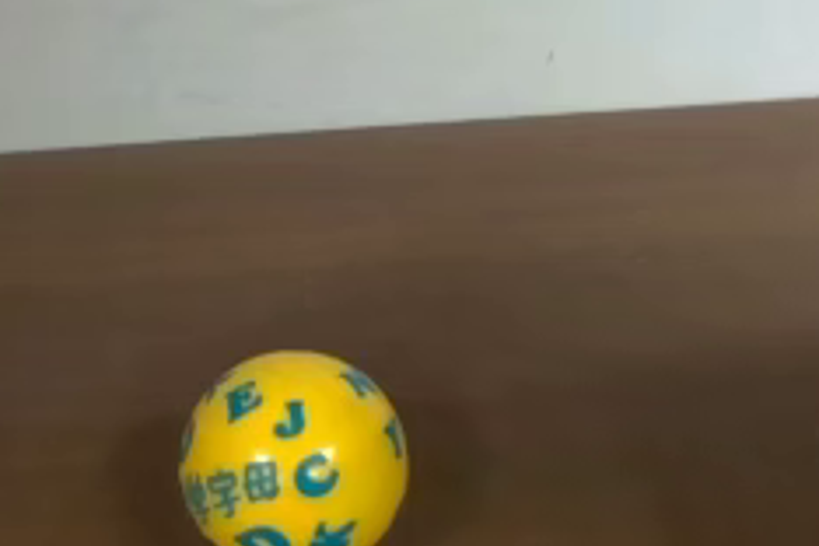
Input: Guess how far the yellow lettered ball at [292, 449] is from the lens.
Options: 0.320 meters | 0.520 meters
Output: 0.320 meters
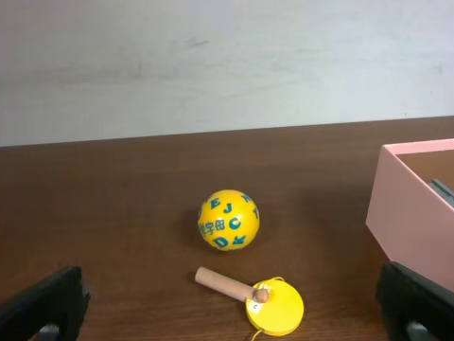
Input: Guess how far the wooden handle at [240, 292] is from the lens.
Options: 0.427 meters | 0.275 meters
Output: 0.275 meters
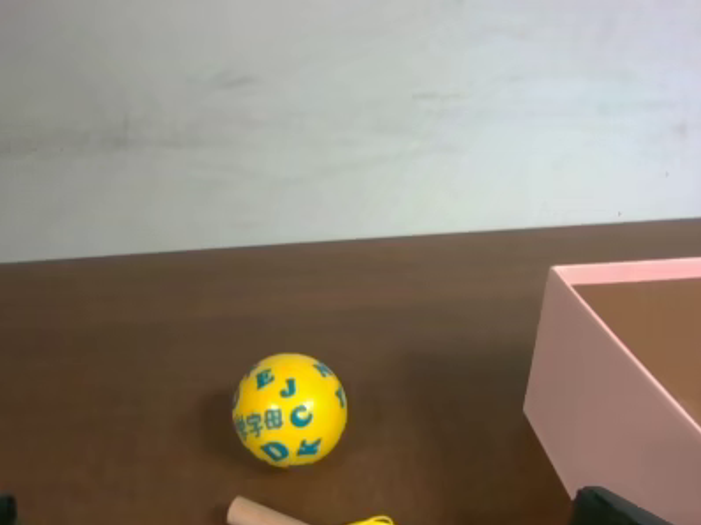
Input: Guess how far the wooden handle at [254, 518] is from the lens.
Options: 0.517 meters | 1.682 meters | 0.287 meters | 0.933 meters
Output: 0.287 meters
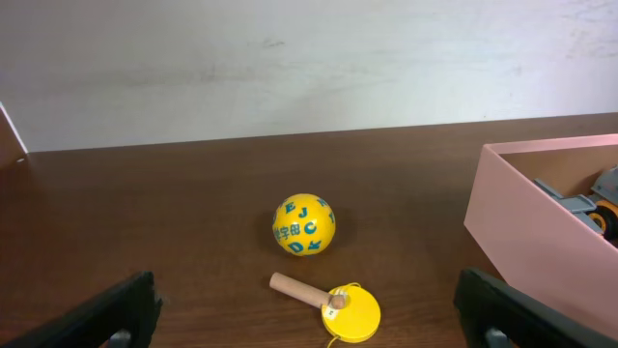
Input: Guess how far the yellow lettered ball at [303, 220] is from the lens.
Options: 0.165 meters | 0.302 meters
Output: 0.302 meters
